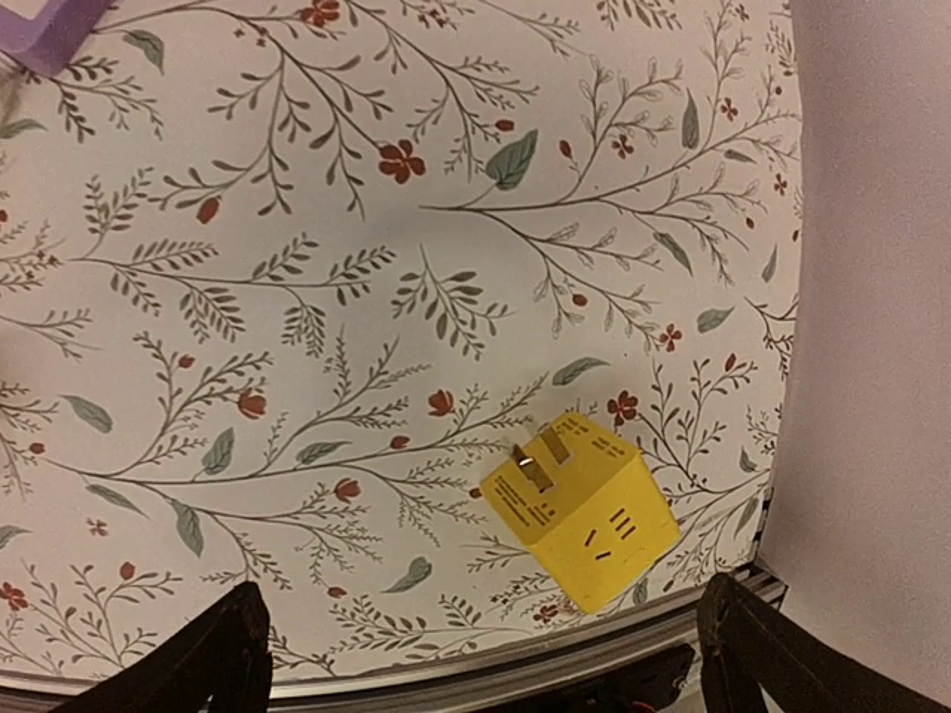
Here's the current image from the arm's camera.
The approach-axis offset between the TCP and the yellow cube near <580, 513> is 3 inches.
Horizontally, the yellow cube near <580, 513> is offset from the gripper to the right.
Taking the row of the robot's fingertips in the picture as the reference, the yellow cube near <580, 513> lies above it.
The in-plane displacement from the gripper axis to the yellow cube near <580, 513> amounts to 2 inches right and 2 inches down.
